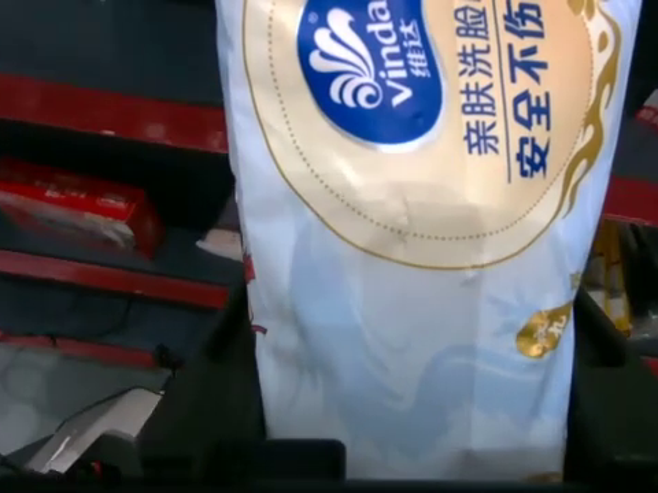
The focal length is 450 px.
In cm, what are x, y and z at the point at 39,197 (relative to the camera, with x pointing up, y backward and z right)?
(7.4, -71.5, -44.1)

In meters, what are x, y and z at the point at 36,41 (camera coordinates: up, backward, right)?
(0.195, -0.444, -0.277)

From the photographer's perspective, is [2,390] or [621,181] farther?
[2,390]

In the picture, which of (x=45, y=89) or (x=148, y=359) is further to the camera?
(x=148, y=359)

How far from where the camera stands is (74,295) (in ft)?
3.71

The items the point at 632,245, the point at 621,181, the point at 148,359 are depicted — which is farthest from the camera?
the point at 148,359

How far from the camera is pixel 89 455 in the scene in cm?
88.1

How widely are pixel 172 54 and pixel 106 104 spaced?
80mm

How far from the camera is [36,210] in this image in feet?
2.44

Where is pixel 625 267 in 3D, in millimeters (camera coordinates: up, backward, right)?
(-38, -750, 523)

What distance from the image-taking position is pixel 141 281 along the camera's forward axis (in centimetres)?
79.6

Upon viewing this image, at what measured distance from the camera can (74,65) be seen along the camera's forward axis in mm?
428

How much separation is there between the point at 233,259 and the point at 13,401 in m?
0.74

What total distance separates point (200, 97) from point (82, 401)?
96.0 cm

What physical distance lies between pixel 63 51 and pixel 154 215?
1.164 feet

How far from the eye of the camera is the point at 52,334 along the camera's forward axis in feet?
3.57

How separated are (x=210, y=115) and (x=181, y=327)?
2.602ft

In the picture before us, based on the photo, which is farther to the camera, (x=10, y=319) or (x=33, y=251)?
(x=10, y=319)

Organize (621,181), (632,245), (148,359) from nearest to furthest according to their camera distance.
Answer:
(621,181)
(632,245)
(148,359)

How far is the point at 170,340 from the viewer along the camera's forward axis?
107.8cm

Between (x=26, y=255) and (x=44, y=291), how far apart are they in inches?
15.11

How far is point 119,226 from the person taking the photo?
0.71 metres

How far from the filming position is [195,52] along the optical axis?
17.41 inches
